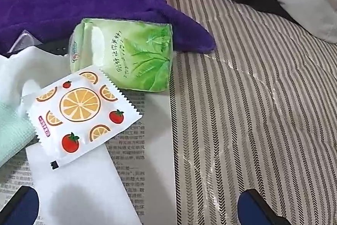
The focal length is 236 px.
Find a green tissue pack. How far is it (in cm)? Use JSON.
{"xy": [133, 52], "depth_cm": 16.9}
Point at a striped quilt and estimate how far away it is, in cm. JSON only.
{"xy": [286, 129], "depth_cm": 17.2}
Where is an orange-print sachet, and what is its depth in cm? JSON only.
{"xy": [83, 110], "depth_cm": 14.7}
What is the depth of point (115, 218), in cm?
11.4
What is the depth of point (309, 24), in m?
0.231
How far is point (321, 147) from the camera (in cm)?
16.2
